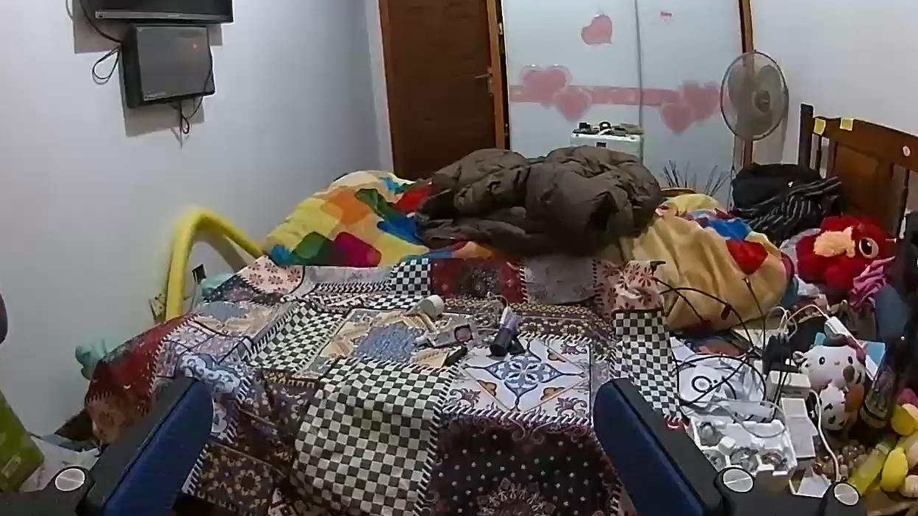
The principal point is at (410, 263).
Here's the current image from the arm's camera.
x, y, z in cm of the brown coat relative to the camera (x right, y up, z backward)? 32.2, 10.7, -81.0
